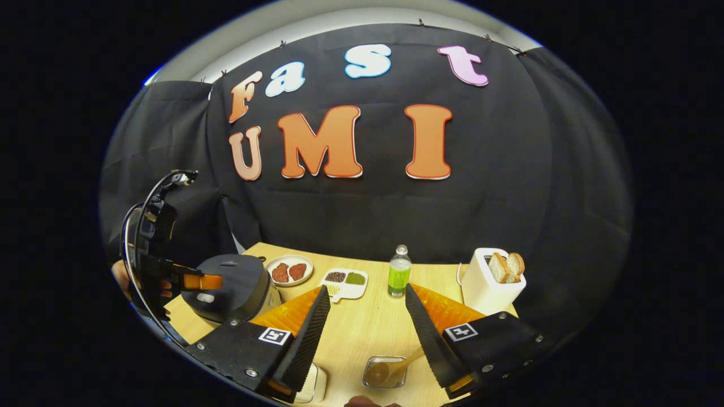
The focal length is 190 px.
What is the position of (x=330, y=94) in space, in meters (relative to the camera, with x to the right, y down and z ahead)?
(-0.124, -0.487, 0.559)

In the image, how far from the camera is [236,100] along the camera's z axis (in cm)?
60.9

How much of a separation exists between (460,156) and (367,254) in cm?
57.2

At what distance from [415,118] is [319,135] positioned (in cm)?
35.7

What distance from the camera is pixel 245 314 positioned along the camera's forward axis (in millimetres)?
231

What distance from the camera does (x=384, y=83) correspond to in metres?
0.510

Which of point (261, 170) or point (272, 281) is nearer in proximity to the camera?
point (272, 281)

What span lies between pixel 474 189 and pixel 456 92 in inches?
16.53

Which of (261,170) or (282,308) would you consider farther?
(261,170)

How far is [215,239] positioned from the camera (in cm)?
81.3

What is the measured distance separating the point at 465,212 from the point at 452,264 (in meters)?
0.266

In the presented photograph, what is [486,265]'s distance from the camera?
0.368m

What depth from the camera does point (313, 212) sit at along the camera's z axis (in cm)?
74.1

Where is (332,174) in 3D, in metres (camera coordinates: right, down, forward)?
(-0.116, -0.136, 0.668)

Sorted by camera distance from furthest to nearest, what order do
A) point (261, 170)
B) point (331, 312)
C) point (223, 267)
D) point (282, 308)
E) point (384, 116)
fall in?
point (261, 170) → point (384, 116) → point (331, 312) → point (223, 267) → point (282, 308)

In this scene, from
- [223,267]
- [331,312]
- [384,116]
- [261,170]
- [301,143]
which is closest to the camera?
[223,267]

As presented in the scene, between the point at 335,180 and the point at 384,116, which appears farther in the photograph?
the point at 335,180

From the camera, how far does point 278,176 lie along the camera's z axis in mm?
717

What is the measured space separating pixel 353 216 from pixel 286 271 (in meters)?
0.362

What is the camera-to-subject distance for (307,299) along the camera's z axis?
114 mm

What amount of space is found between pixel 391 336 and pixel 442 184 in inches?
22.13

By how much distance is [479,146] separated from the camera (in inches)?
20.11

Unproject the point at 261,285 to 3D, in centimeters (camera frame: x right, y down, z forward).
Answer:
(-22.2, 19.6, 31.0)
